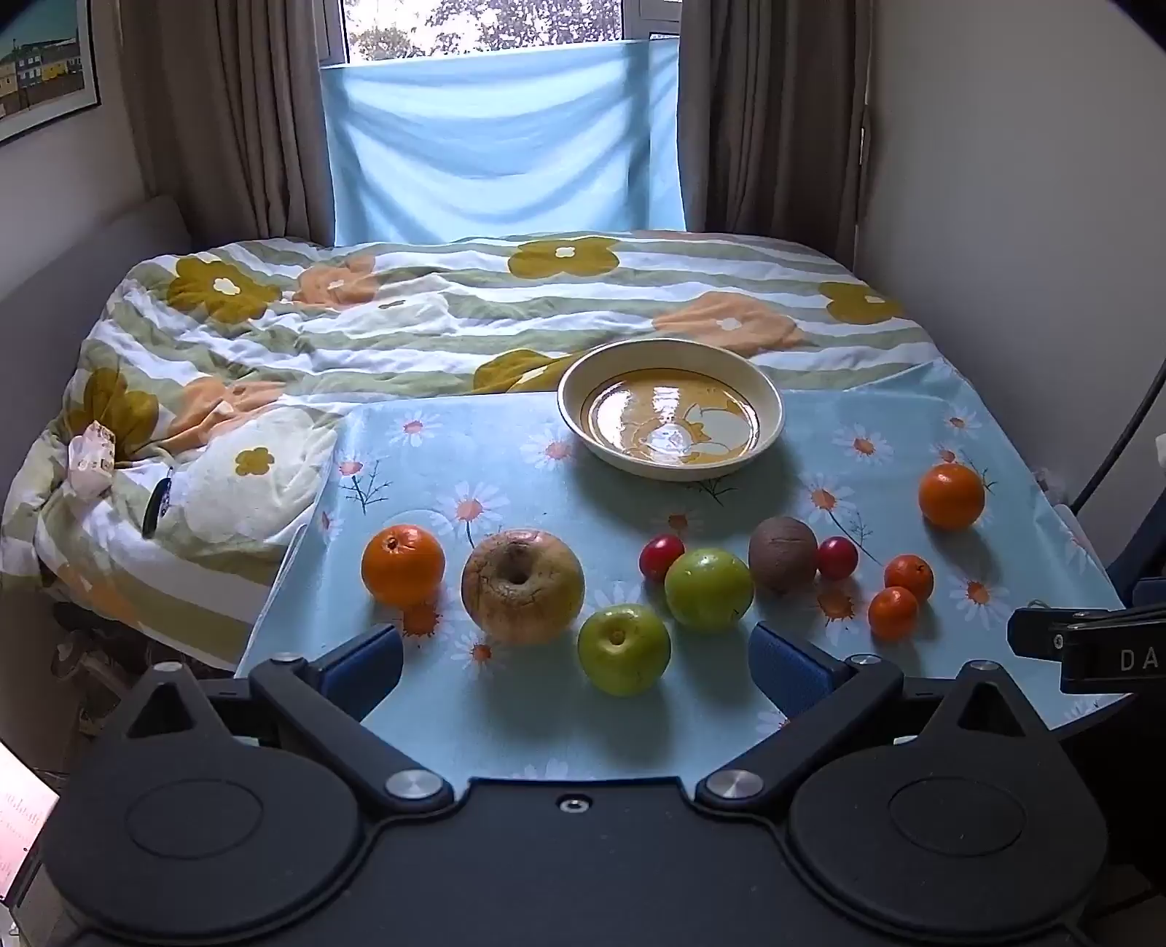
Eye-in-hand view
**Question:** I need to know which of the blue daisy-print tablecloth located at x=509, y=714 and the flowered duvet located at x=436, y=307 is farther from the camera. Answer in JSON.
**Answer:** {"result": "flowered duvet"}

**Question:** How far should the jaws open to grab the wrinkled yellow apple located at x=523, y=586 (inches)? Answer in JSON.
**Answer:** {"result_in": 2.8}

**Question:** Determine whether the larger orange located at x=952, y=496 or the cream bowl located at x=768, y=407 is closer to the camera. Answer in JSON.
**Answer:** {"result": "larger orange"}

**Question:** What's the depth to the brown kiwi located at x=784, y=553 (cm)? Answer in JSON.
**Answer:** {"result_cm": 33.9}

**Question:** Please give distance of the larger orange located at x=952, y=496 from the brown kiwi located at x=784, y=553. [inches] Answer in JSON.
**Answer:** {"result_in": 6.8}

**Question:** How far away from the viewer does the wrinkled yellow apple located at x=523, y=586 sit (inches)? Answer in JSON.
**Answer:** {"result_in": 12.0}

